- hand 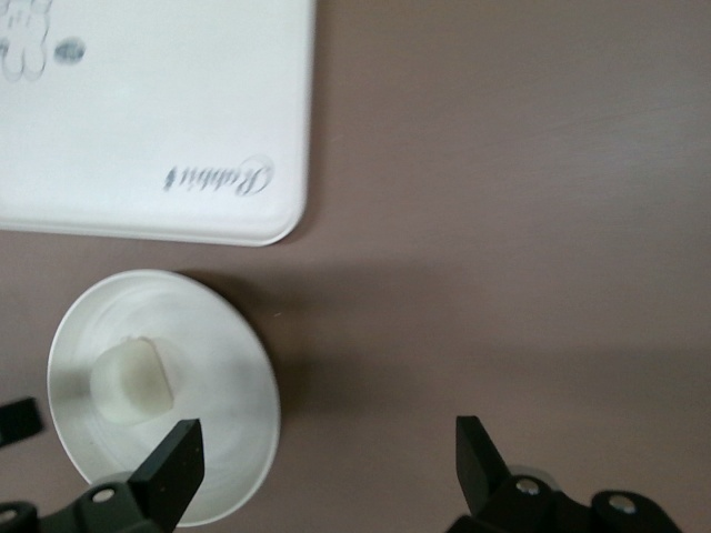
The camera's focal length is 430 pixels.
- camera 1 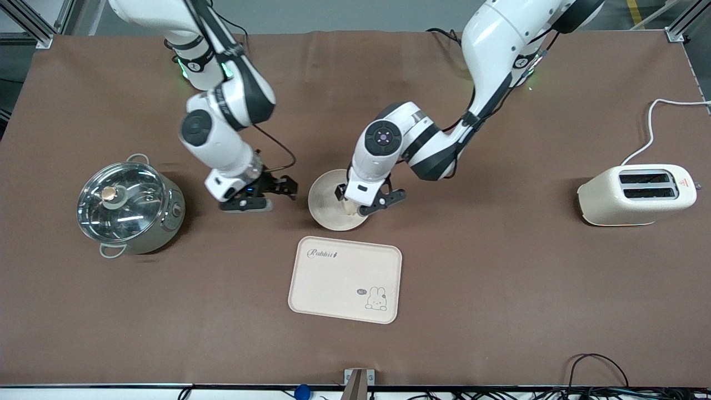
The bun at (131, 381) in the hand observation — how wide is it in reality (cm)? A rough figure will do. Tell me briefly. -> Around 6 cm across.
